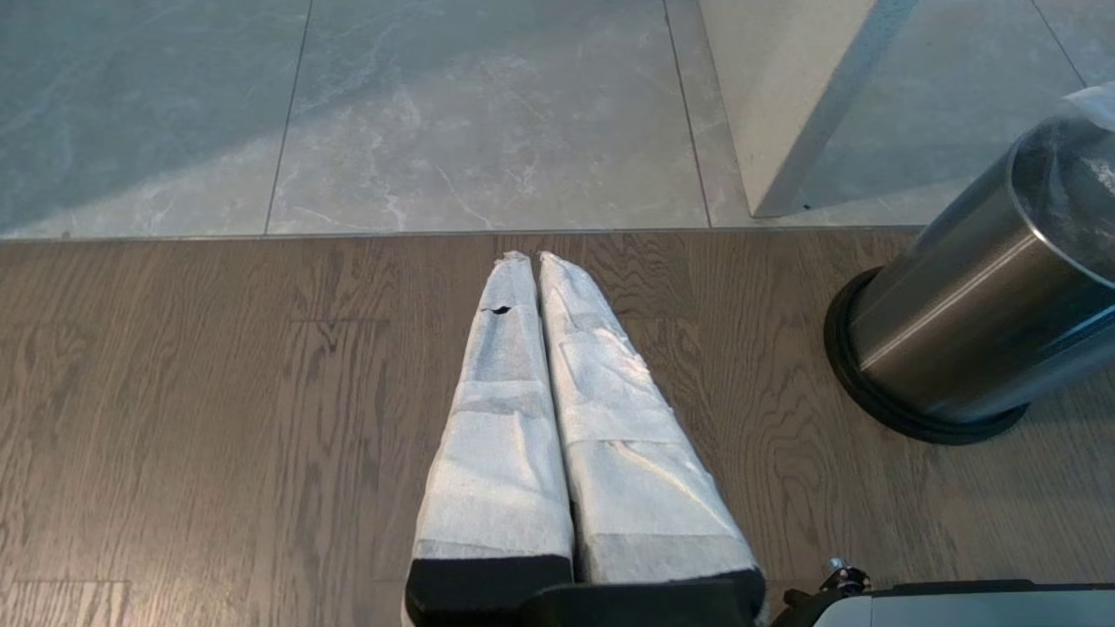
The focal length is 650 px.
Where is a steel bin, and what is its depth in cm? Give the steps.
Location: (967, 331)
Edges: (950, 204), (1089, 368)
Span in pixels = sqrt((1089 - 950)^2 + (368 - 204)^2) = 215 px
Actual span: about 18.1 cm
Depth = focal length * actual span / span in pixels = 650 * 18.1 / 215 = 54.7 cm
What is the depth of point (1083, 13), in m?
1.048
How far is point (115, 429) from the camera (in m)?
0.762
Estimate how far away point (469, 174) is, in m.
0.927
